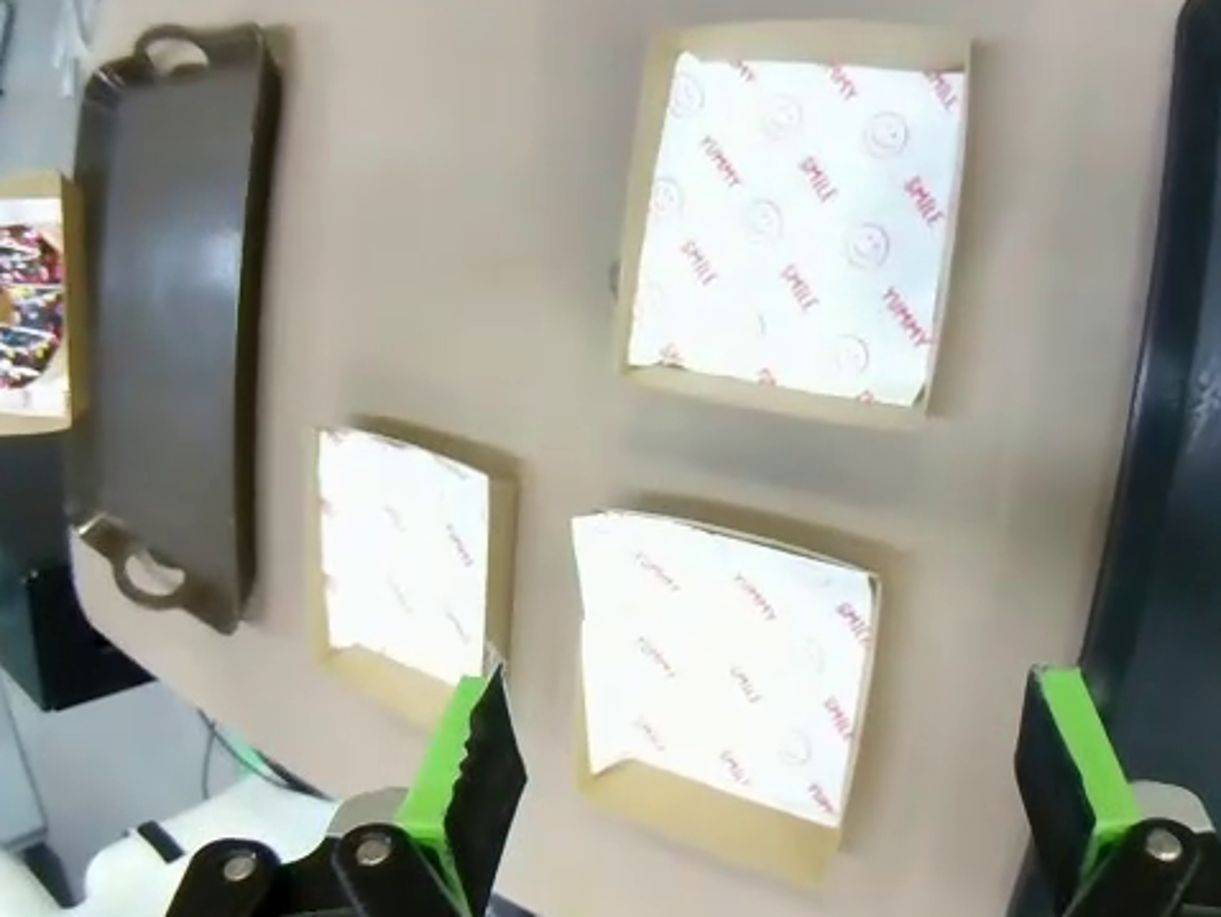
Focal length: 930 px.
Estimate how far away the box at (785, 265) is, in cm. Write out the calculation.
Physical size ≈ 16.0 cm
Edges: (769, 410), (814, 25)
Apparent size = √((814 - 769)² + (410 - 25)²) = 388 px
Depth = focal length · physical size / apparent size = 930 · 16.0 / 388 = 38.4 cm
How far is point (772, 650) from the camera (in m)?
0.392
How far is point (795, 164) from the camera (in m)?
0.363
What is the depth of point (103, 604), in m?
0.677
